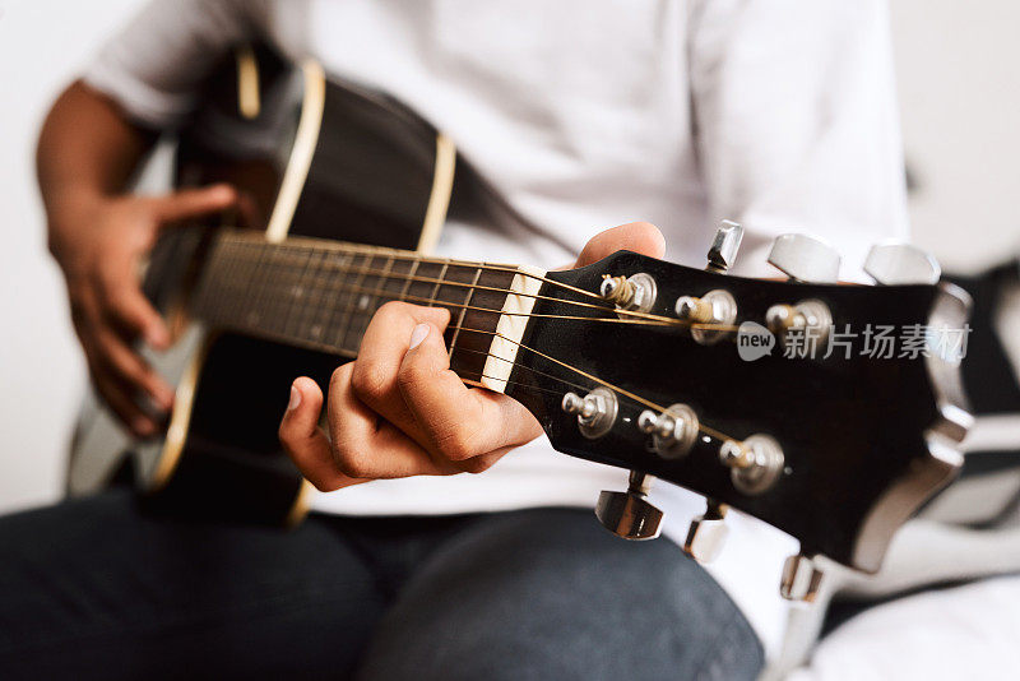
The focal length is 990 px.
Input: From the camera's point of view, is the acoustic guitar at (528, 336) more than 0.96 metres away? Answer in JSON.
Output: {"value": false}
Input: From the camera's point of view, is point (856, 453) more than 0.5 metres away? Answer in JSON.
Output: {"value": false}
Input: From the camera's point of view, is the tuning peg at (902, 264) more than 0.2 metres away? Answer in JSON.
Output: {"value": true}
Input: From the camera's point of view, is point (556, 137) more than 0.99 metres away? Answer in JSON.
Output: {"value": false}
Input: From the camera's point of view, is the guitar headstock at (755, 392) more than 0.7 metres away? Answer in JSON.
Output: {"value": false}
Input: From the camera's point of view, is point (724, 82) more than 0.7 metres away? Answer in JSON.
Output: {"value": false}
